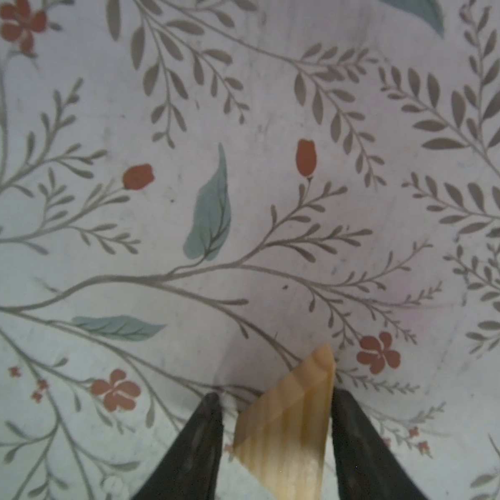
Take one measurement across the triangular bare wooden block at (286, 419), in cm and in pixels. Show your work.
True span ≈ 3.0 cm
Endpoints: (240, 414), (328, 424)
Apparent span = √((328 - 240)² + (424 - 414)²) = 89 px
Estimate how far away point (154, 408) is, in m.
0.098
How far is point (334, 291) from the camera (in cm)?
9.0
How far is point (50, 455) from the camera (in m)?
0.102
